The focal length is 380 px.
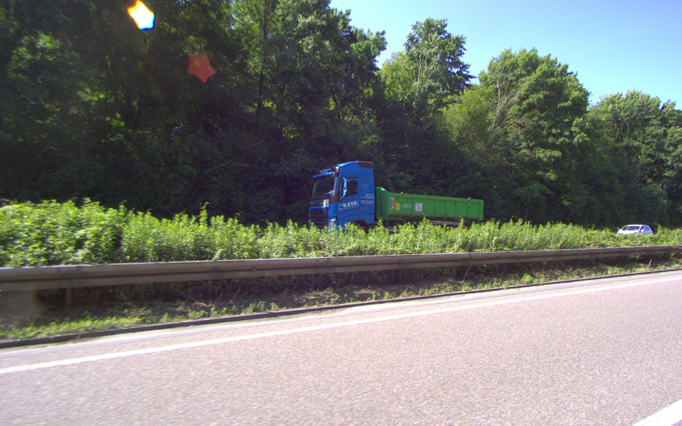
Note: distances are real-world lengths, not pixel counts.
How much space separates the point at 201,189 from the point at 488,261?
1803cm

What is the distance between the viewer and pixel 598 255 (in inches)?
535

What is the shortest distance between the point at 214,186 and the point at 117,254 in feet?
56.9

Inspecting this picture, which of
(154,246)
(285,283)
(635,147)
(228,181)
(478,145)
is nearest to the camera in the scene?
(154,246)

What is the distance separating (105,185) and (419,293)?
1903 cm

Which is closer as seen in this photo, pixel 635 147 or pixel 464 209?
pixel 464 209

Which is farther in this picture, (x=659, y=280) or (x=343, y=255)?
(x=659, y=280)

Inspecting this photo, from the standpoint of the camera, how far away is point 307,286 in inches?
295

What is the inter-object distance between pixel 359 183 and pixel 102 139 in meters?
15.3

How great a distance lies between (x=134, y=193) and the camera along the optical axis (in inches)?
811

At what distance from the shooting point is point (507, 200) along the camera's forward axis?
37272 millimetres

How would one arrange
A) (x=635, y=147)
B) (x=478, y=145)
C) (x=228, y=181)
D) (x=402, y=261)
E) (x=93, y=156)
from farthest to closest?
1. (x=635, y=147)
2. (x=478, y=145)
3. (x=228, y=181)
4. (x=93, y=156)
5. (x=402, y=261)

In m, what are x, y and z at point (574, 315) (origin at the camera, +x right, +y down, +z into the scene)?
(3.97, 1.67, 6.46)

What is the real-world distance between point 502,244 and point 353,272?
502 centimetres

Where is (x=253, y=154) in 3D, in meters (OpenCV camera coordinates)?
(-5.71, -3.67, 24.69)

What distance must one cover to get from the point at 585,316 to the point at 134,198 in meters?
21.0

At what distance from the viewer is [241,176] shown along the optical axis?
76.5ft

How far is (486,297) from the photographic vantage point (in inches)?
307

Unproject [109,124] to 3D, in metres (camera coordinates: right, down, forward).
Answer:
(-13.03, -4.78, 21.34)

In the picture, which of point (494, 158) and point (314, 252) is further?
point (494, 158)

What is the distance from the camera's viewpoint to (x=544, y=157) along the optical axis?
38475 mm

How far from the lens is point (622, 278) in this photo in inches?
429

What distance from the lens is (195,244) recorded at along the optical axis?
21.7 feet
